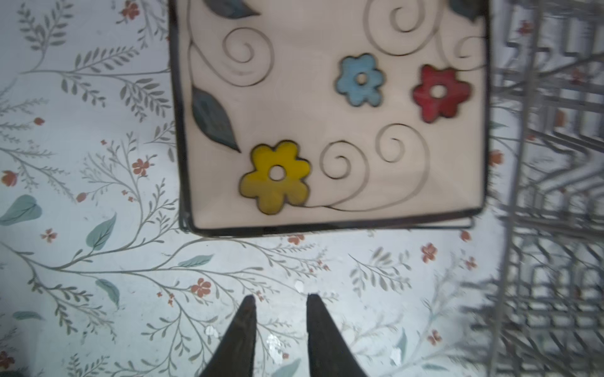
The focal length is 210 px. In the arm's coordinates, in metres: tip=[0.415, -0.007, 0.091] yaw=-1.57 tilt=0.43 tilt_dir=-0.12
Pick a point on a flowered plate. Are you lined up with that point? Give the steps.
Flowered plate: at (332, 109)
Where the gripper would land: (276, 244)
Error right in the image ~ 0.038 m
Error up in the image ~ 0.099 m
Image right, in the arm's axes = (cos(yaw), sin(yaw)) = (cos(-1.57), sin(-1.57)) = (0.001, -1.000)
Image up, in the arm's axes = (-sin(yaw), cos(yaw)) = (1.000, 0.001)
Move = error right * image right + error up * image up = 0.038 * (0.001, -1.000) + 0.099 * (1.000, 0.001) = (0.099, -0.038) m
Target = tip + move = (0.415, -0.007) + (0.099, -0.038) = (0.514, -0.045) m
Distance to move = sqrt(0.099**2 + (-0.038)**2) = 0.106 m
Lined up (within 0.02 m)? 0.106 >= 0.02, so no
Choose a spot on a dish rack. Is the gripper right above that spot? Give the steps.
Dish rack: at (521, 316)
Where the gripper would land: (276, 244)
Error right in the image ~ 0.241 m
Error up in the image ~ -0.074 m
Image right, in the arm's axes = (cos(yaw), sin(yaw)) = (cos(-1.57), sin(-1.57)) = (0.001, -1.000)
Image up, in the arm's axes = (-sin(yaw), cos(yaw)) = (1.000, 0.001)
Move = error right * image right + error up * image up = 0.241 * (0.001, -1.000) + (-0.074) * (1.000, 0.001) = (-0.074, -0.241) m
Target = tip + move = (0.415, -0.007) + (-0.074, -0.241) = (0.341, -0.248) m
Distance to move = sqrt((-0.074)**2 + (-0.241)**2) = 0.252 m
Lined up (within 0.02 m)? 0.252 >= 0.02, so no
